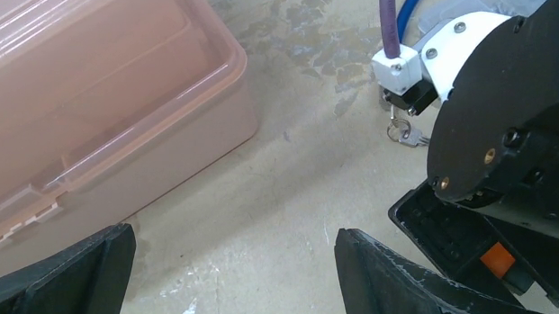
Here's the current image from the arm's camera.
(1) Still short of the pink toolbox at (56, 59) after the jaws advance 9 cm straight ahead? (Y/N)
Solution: Y
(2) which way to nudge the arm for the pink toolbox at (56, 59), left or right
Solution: Left.
